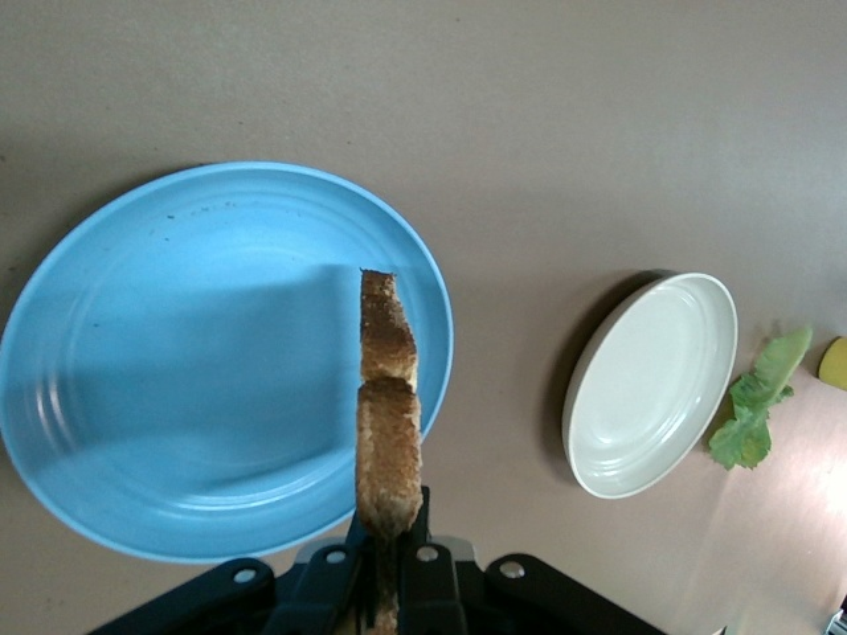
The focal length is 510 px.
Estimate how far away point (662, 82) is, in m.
0.339
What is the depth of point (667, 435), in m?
0.469
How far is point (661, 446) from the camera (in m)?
0.467
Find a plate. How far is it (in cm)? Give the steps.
Location: (651, 376)
Endpoints: (589, 490), (708, 275)
Size in pixels = √((708 - 589)² + (490 - 275)²) = 246 px
Real size ≈ 19.5 cm
Distance from the camera = focal length · real size / size in pixels = 510 · 19.5 / 246 = 40.4 cm
